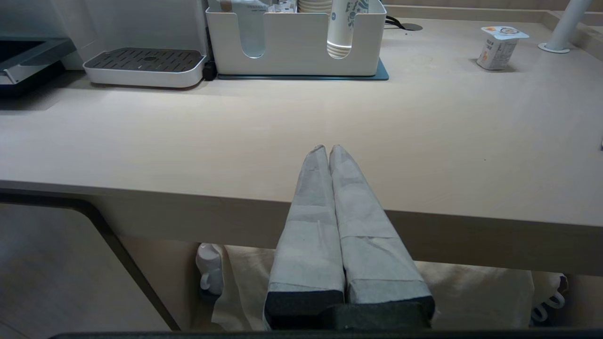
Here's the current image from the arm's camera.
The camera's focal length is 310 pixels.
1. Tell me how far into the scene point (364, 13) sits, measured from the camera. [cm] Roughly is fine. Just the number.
47
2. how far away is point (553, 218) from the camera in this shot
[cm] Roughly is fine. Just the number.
31
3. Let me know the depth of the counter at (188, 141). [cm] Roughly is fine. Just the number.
40
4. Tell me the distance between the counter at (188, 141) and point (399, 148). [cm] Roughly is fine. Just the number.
28
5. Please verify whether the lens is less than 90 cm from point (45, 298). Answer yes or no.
Yes.
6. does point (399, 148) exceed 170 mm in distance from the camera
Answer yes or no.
Yes.
